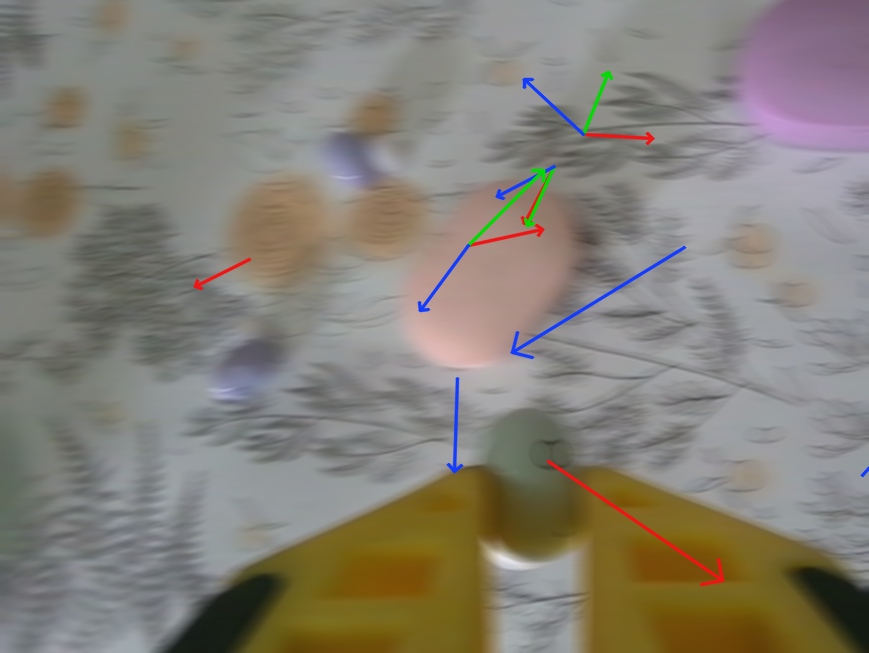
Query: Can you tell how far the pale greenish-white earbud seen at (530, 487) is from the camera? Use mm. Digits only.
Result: 87
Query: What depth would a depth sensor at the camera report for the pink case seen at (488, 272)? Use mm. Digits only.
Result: 181
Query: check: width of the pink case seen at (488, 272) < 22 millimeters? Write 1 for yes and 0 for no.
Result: 0
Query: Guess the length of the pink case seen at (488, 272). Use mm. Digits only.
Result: 59
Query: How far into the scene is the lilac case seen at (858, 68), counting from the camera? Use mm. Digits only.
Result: 168
